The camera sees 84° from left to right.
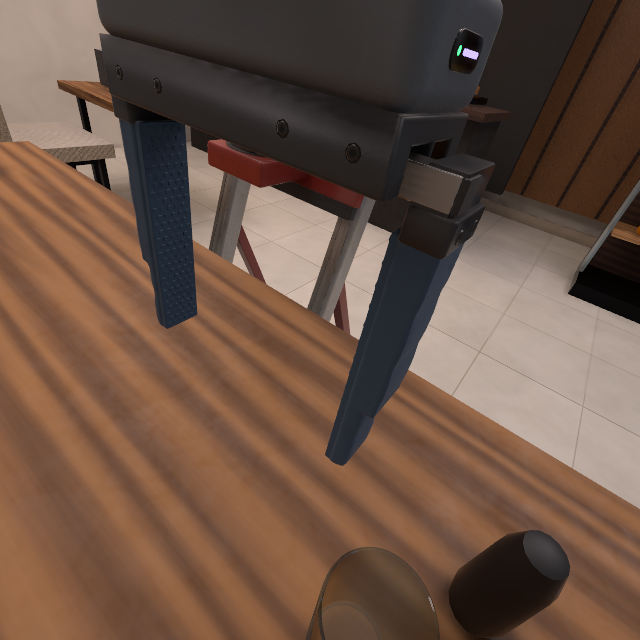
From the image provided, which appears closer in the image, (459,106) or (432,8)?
(432,8)

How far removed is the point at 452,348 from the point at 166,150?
185.3 centimetres

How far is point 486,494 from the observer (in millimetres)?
389

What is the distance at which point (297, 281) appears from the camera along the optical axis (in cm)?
211.6

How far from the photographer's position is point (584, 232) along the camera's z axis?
3490mm

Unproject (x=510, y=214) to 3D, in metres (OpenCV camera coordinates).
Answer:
(1.997, -1.106, 3.722)

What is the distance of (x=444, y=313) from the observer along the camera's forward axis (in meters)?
2.097

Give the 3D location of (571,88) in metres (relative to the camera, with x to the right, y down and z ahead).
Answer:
(2.155, -1.983, 3.042)

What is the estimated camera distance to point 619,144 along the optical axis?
9.857 feet

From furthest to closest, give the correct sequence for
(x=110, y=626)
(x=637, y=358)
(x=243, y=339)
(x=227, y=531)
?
(x=637, y=358)
(x=243, y=339)
(x=227, y=531)
(x=110, y=626)

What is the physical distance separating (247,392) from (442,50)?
1.362ft

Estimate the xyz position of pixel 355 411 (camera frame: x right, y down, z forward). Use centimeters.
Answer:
(1.5, 3.8, 14.7)

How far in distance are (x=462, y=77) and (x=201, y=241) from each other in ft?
7.893

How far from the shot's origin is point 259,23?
3.52 inches

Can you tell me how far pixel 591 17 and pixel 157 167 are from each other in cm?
415.3

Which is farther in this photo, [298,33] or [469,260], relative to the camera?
[469,260]

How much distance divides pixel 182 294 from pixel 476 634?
0.347 metres

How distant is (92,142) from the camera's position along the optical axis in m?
1.905

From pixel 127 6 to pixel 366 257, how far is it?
2450 millimetres

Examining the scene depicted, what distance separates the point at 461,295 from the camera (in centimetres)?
229.8

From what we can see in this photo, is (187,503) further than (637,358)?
No

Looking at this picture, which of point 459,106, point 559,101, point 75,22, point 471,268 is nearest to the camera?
point 459,106

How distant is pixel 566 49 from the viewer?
262.0 cm
